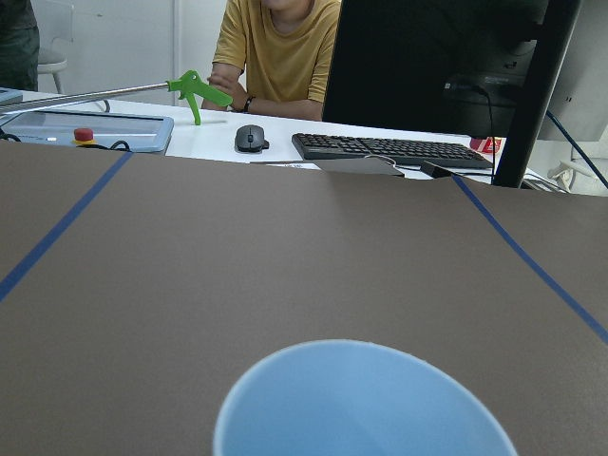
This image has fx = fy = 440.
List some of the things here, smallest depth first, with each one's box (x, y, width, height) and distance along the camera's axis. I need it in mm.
- black computer monitor: [323, 0, 259, 187]; 624 mm
- red emergency stop button: [74, 127, 20, 17]; 708 mm
- black computer mouse: [235, 124, 34, 29]; 884 mm
- black keyboard: [292, 133, 200, 35]; 908 mm
- green reacher grabber tool: [0, 70, 233, 55]; 964 mm

